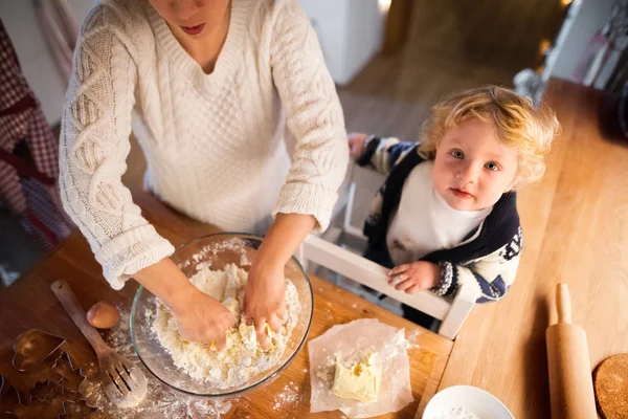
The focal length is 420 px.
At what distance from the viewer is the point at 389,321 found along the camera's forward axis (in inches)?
32.1

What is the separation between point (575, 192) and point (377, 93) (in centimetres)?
172

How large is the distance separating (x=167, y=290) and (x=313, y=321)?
28cm

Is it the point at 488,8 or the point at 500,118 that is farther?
the point at 488,8

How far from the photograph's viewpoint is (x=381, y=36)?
2.87m

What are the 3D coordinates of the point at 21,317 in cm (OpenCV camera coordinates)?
(-57, 21, 82)

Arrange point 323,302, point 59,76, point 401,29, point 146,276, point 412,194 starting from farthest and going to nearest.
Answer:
point 401,29 → point 59,76 → point 412,194 → point 323,302 → point 146,276

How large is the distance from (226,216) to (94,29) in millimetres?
469

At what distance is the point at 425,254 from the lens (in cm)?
100

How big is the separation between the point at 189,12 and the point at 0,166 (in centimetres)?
85

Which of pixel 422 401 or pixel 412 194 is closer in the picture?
pixel 422 401

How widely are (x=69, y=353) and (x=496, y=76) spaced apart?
2658 mm

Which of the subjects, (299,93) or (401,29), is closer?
(299,93)

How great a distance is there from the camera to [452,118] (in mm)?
802

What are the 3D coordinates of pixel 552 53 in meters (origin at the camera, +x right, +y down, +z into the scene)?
(1.04, -0.68, 1.84)

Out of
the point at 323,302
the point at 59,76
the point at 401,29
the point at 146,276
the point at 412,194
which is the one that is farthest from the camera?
the point at 401,29

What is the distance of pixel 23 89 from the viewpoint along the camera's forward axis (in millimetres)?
1121

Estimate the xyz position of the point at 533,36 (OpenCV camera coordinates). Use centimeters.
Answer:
(150, -119, 288)

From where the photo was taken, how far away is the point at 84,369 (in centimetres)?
75

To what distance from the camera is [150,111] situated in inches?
30.9

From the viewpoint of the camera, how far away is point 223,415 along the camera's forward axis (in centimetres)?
71

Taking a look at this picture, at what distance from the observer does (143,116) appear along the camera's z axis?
2.66ft

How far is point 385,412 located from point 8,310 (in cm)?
75
